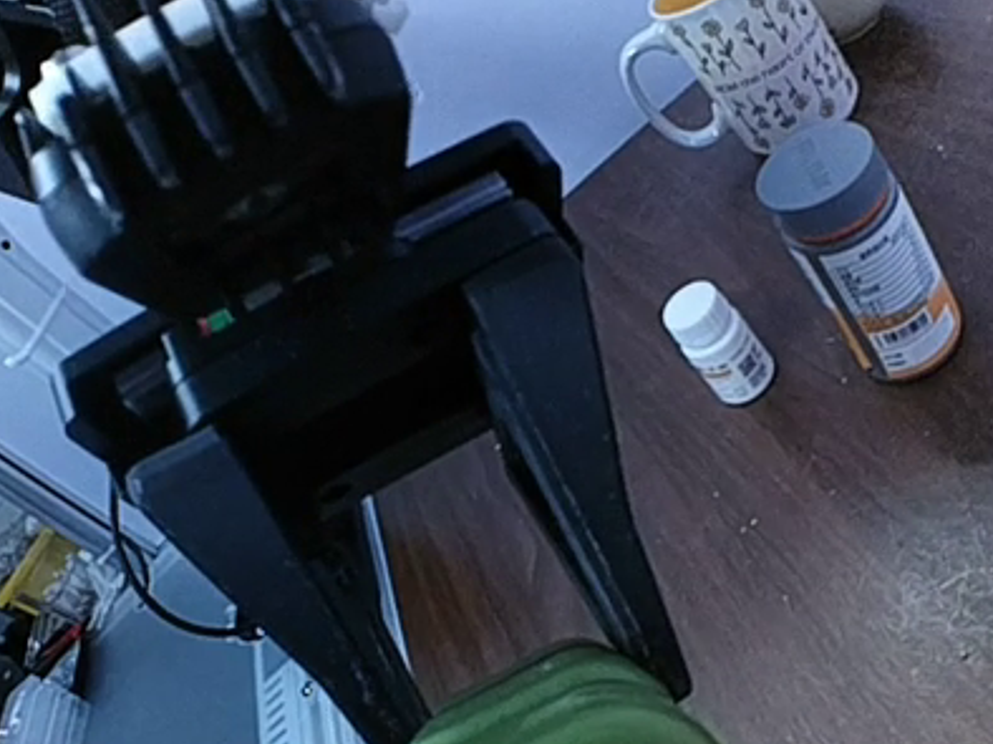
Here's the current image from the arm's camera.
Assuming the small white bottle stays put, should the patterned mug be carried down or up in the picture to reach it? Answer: down
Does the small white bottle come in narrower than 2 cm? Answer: no
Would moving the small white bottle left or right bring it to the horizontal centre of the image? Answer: left
